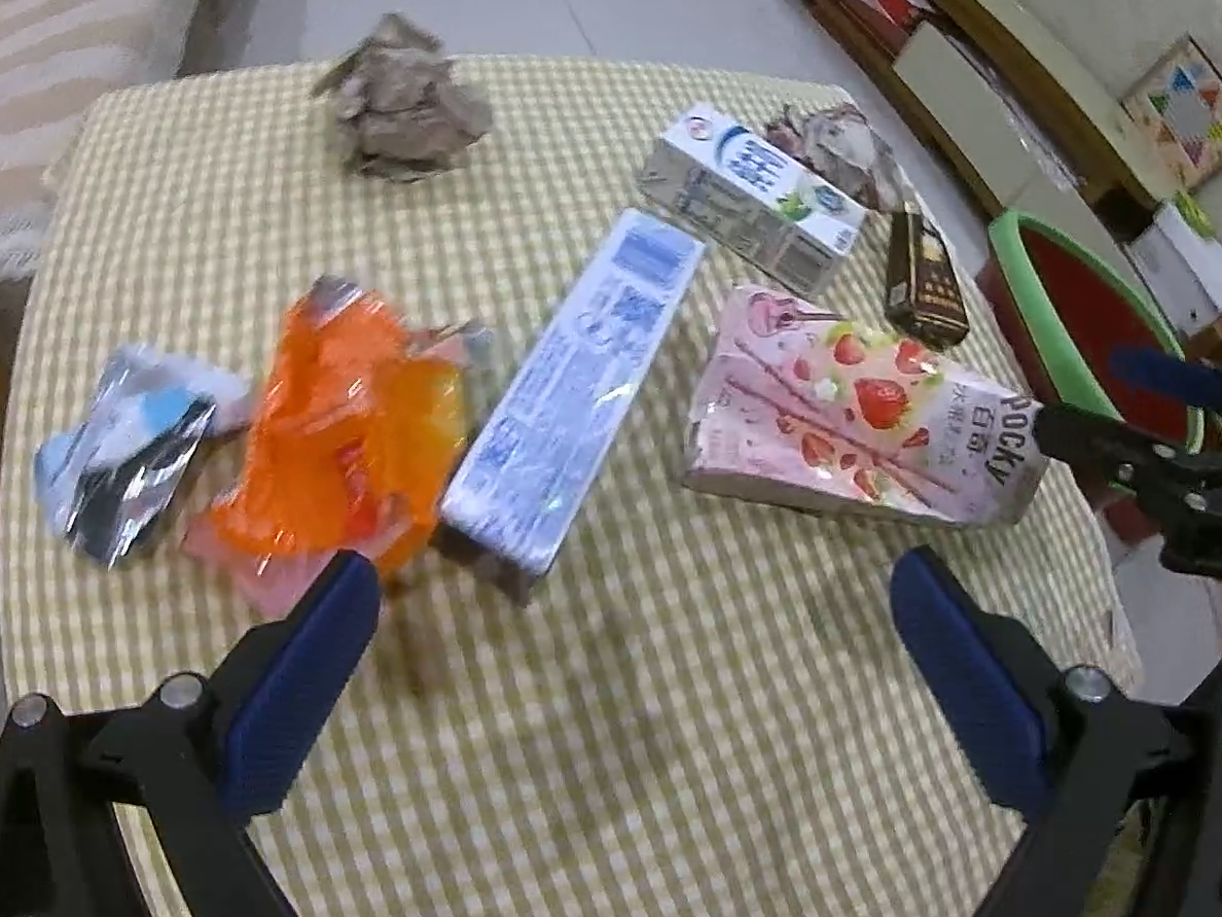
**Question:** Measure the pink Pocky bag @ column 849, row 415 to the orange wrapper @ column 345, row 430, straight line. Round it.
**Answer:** 18 centimetres

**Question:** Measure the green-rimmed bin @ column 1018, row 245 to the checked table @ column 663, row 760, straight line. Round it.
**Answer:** 37 centimetres

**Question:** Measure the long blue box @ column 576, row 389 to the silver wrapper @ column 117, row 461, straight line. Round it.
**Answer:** 15 centimetres

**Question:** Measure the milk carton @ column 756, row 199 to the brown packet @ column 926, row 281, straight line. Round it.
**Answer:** 12 centimetres

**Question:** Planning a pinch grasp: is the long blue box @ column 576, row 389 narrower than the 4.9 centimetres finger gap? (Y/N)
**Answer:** Y

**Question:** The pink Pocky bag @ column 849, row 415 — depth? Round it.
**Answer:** 24 centimetres

